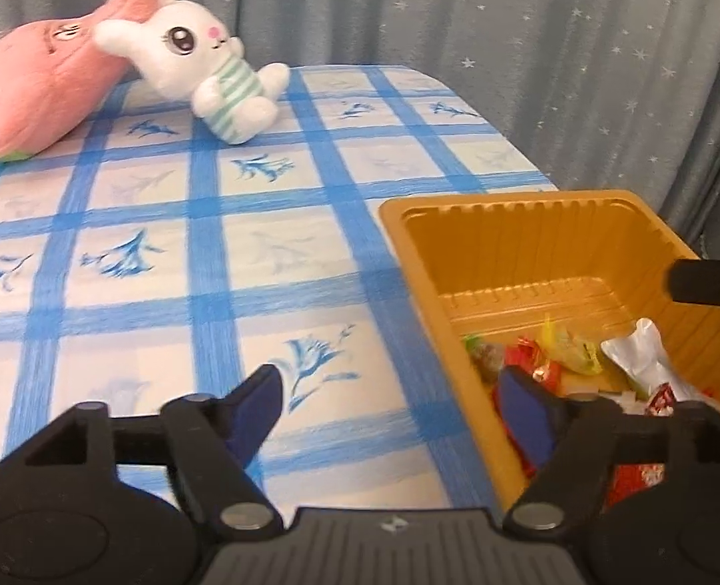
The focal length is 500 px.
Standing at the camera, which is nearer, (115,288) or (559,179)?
(115,288)

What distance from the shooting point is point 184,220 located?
369mm

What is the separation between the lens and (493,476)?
179 millimetres

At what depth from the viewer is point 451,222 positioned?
311mm

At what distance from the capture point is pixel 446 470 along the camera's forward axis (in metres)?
0.245

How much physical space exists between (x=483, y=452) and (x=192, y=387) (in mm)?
164

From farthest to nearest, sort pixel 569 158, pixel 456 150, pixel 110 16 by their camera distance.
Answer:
pixel 569 158
pixel 456 150
pixel 110 16

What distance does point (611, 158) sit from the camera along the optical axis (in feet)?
3.241

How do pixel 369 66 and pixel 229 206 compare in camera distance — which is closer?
pixel 229 206

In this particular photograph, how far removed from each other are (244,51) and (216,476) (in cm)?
70.3

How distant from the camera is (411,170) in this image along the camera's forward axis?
453 millimetres

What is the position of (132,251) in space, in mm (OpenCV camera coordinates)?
(-167, -27, 337)

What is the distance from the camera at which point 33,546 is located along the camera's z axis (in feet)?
0.162

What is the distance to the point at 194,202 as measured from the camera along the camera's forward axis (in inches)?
15.27

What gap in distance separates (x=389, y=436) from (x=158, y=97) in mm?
496

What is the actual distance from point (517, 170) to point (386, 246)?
191 millimetres

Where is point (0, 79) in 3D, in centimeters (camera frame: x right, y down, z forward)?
(-34.2, -18.8, 34.4)

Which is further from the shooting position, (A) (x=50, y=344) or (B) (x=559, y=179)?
(B) (x=559, y=179)

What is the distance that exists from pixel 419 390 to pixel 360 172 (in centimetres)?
23.2

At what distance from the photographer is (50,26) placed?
0.373 meters

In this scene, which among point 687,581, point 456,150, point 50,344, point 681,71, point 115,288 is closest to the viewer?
point 687,581

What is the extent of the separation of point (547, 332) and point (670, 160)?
901 millimetres

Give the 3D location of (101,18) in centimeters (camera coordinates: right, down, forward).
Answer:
(-24.6, -24.7, 36.6)
